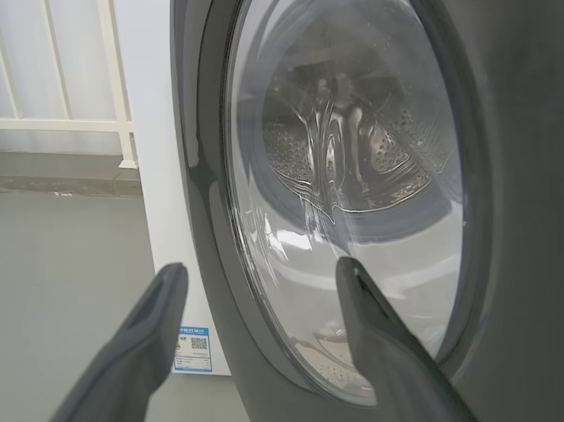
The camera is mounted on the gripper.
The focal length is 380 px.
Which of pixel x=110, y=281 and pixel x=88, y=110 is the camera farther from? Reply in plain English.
Pixel x=88, y=110, it's more distant.

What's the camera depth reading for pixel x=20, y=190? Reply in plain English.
1.26 metres from the camera.

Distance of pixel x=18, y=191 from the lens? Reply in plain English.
It's roughly 1.26 metres from the lens.

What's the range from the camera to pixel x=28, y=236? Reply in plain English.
Estimated at 1.02 metres.

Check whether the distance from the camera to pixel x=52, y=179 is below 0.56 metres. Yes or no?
No.

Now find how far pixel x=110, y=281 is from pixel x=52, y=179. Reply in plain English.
My estimate is 0.60 metres.

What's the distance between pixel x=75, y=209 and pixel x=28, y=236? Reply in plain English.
They're about 0.18 metres apart.

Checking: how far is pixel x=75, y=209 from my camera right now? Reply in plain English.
Close to 1.17 metres.

